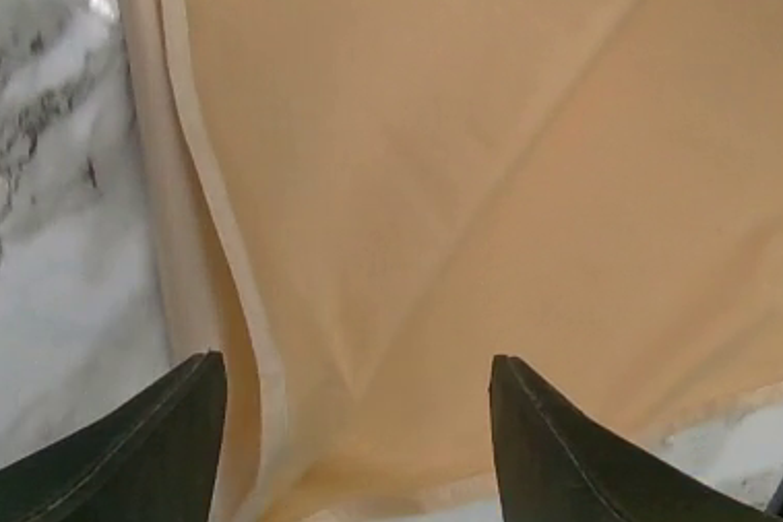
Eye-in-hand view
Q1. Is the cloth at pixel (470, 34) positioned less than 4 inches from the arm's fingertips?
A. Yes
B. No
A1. B

